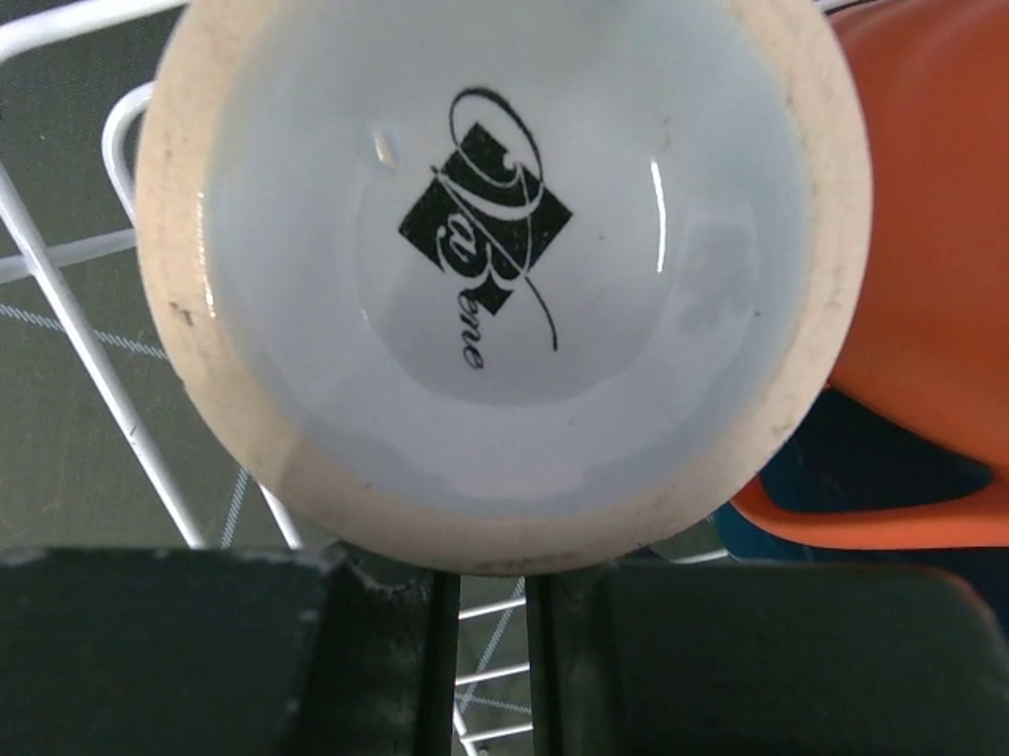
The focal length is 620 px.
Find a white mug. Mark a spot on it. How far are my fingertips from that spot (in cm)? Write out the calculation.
Where the fingertips would meet: pixel (495, 452), depth ≈ 14.9 cm
White mug: pixel (502, 271), depth ≈ 6.3 cm
Ahead = object depth - fingertip depth = 6.3 - 14.9 = -8.6 cm
Right of the fingertips ≈ 0.2 cm
Down from the fingertips ≈ -2.9 cm
Distance = √(ahead² + right² + down²) = √((-8.6)² + 0.2² + (-2.9)²) = 9.1 cm
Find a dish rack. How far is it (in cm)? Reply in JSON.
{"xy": [114, 243], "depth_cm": 17.2}
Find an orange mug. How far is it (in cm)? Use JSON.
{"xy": [923, 361], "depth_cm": 8.8}
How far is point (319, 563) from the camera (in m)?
0.038
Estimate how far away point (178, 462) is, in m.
0.200
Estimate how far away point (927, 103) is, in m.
0.086
